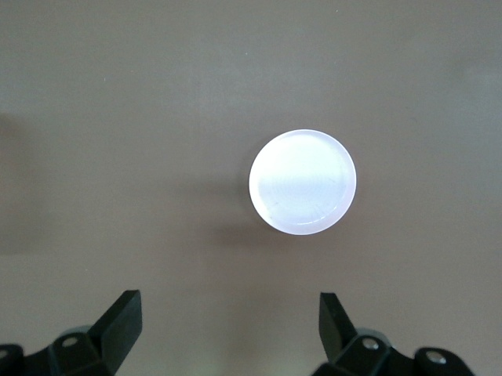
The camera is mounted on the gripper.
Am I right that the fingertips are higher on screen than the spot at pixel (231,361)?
Yes.
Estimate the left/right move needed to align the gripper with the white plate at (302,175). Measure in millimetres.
Right 100 millimetres.
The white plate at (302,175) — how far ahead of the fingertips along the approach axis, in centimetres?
37.3 centimetres.
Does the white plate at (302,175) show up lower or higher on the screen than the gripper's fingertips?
Higher.
